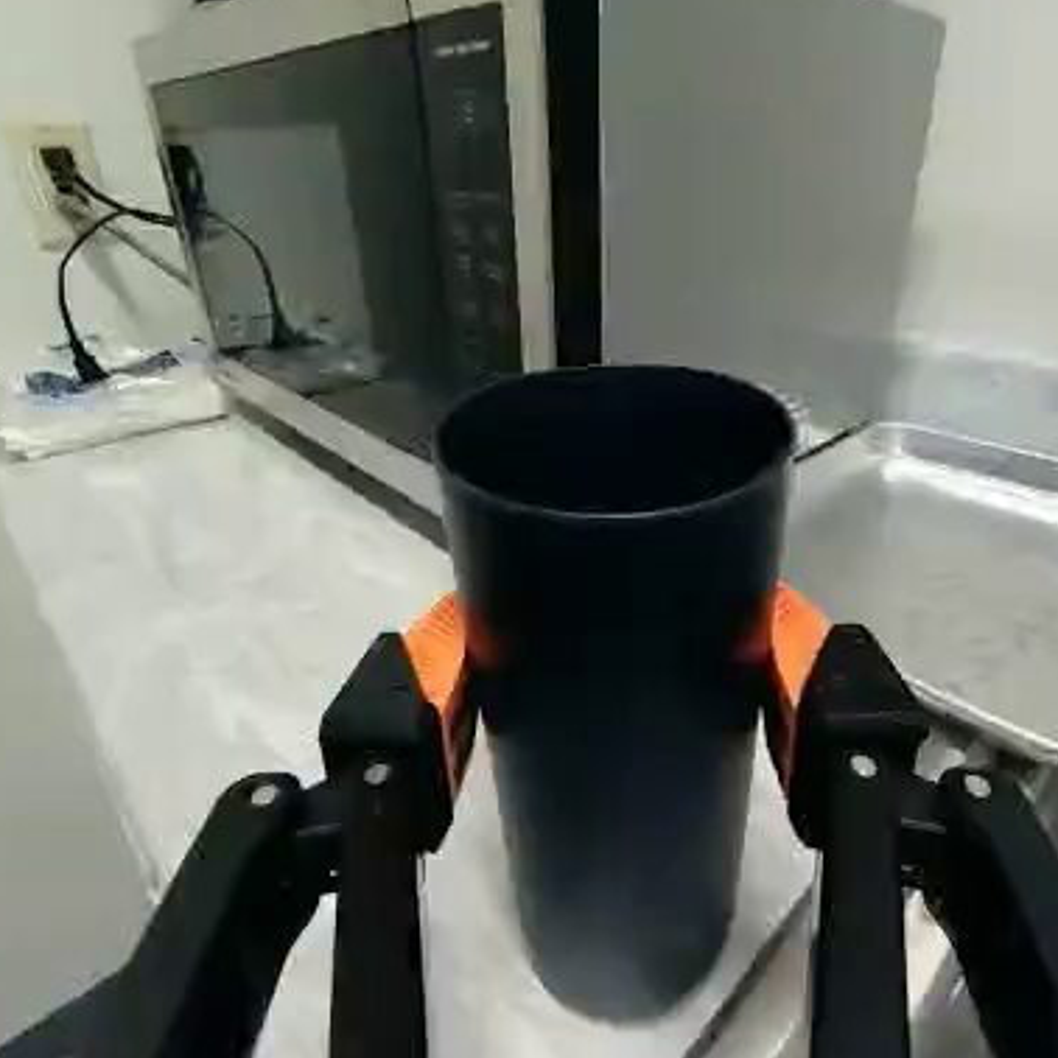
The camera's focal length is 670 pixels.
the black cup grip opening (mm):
62
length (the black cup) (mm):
177
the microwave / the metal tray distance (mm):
304
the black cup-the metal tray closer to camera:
black cup
